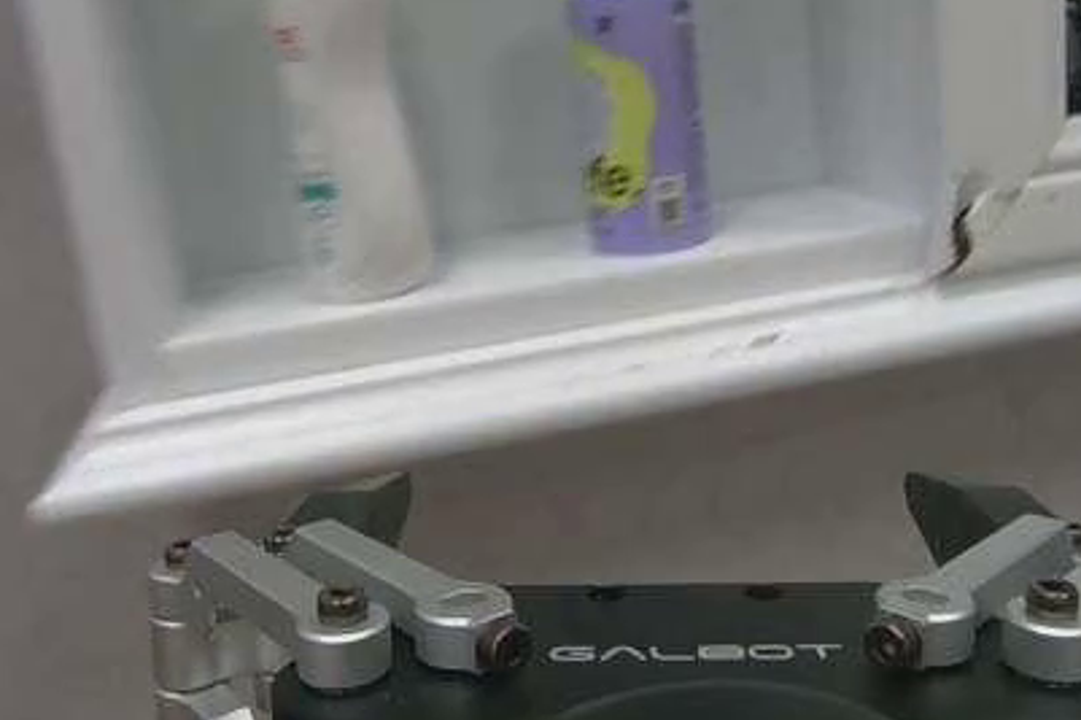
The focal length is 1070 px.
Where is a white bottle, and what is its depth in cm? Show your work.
Location: (338, 84)
Edge pixels: (281, 77), (390, 56)
Size in pixels = √((390 - 281)² + (77 - 56)²) = 111 px
True size ≈ 3.7 cm
Distance from the camera = focal length × true size / size in pixels = 1070 × 3.7 / 111 = 35.7 cm
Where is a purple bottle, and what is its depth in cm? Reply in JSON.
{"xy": [634, 84], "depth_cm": 38.3}
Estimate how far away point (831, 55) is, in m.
0.450
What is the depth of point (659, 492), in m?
0.481
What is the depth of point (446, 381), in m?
0.355
